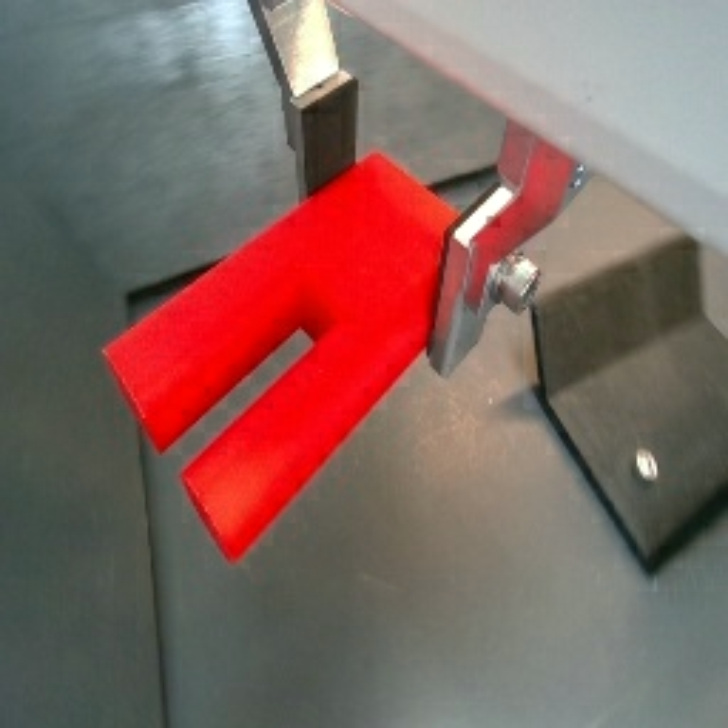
Checking: how far is the spot at pixel column 533, row 530 from my camera right now? Use m. Digits only.
0.211
Can you see whether the spot at pixel column 700, row 573 or the spot at pixel column 462, row 180 is farther from the camera?
spot at pixel column 462, row 180
How much larger is the depth of the spot at pixel column 587, row 322 than that of the spot at pixel column 89, row 482? Use m. Digits only.
0.048
The spot at pixel column 44, row 624 — depth? Use m. Digits only.
0.152
